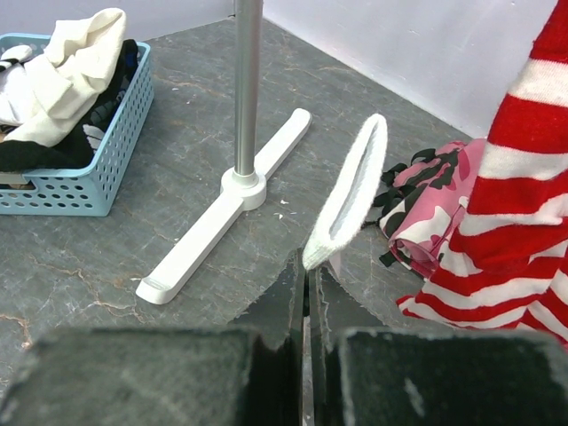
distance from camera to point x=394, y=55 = 707 mm
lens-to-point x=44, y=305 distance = 398 mm
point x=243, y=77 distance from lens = 374 mm
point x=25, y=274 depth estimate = 419 mm
